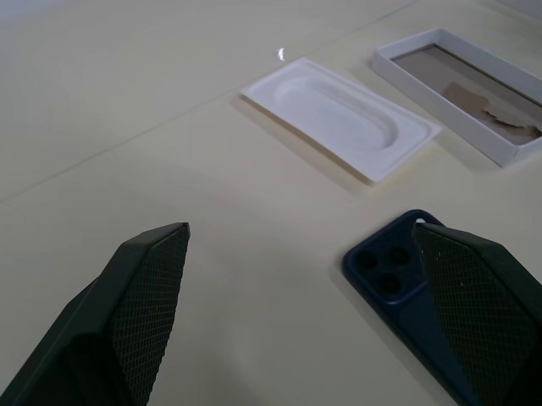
the spot at pixel column 390, row 298 depth (from camera): 18.0 centimetres
the spot at pixel column 494, row 68 camera distance: 31.0 centimetres
front-most of the spot at pixel column 373, row 255, the spot at pixel column 527, row 273: the spot at pixel column 527, row 273
depth of the spot at pixel column 342, row 315: 18.2 centimetres
the spot at pixel column 487, row 330 depth (from camera): 6.8 centimetres
